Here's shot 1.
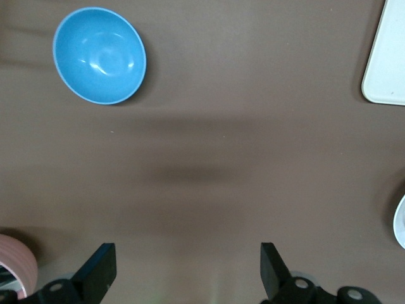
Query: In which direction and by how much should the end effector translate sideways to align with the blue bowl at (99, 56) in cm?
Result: 16.1 left
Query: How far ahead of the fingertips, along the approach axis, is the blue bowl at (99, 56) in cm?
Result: 25.0
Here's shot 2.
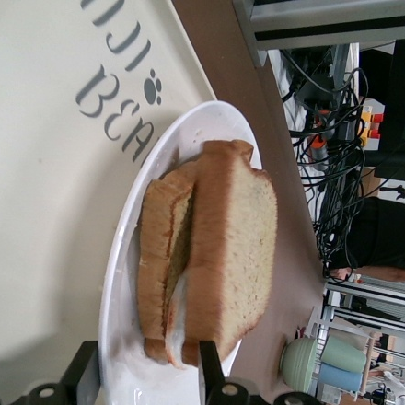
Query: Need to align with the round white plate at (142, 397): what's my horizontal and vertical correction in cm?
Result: 0.7 left, then 4.5 down
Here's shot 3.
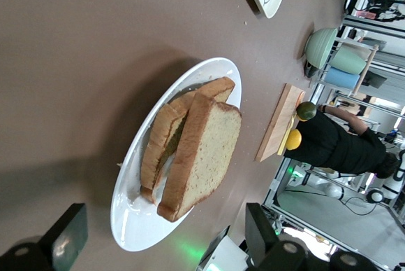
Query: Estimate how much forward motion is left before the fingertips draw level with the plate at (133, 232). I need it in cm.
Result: 10.8
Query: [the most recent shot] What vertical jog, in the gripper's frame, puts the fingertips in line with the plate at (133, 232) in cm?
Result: 7.8 down
